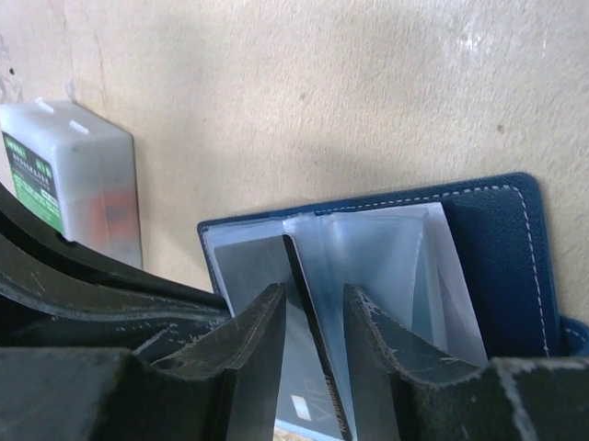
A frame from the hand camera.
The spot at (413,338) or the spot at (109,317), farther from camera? the spot at (109,317)
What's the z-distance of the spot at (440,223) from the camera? 11.5 cm
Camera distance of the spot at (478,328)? 11.4 cm
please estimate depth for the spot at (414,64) 11.2 cm
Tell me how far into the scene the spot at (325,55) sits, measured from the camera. 13.1 cm
